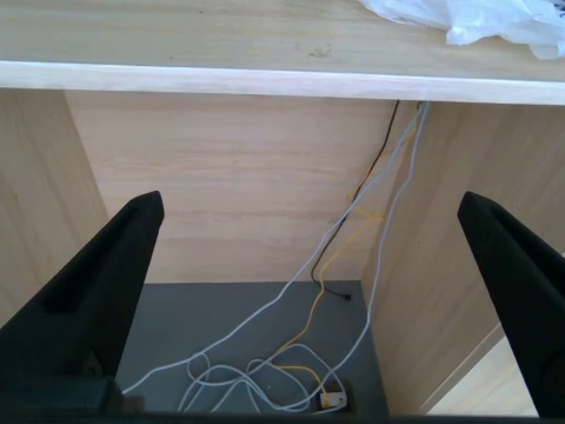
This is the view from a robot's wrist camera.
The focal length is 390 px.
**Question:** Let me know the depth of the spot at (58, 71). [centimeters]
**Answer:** The camera is separated from the spot at (58, 71) by 27.7 centimeters.

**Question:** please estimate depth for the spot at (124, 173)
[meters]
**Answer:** The estimated depth of the spot at (124, 173) from the camera is 0.935 meters.

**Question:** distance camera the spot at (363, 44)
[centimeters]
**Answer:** The spot at (363, 44) appears at a camera distance of 31.6 centimeters.

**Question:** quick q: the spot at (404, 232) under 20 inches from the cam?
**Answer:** nope

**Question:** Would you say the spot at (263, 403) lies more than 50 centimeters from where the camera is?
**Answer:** yep

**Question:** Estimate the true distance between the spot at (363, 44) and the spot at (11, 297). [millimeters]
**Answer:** Straight-line distance, the spot at (363, 44) to the spot at (11, 297): 648 millimeters.

